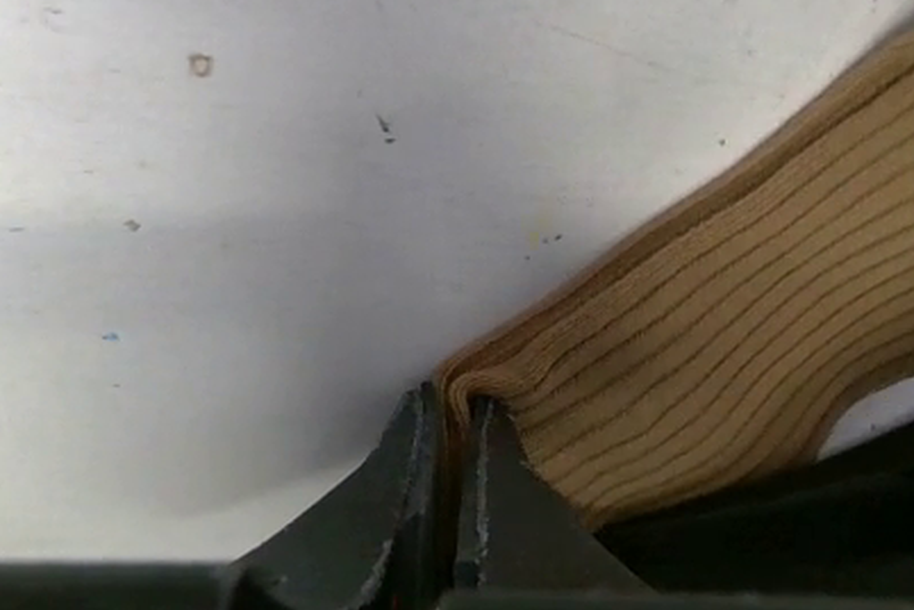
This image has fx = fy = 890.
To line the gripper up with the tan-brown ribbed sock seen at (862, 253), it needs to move 7 cm right.
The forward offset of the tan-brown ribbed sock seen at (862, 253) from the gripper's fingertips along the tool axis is 3 cm.
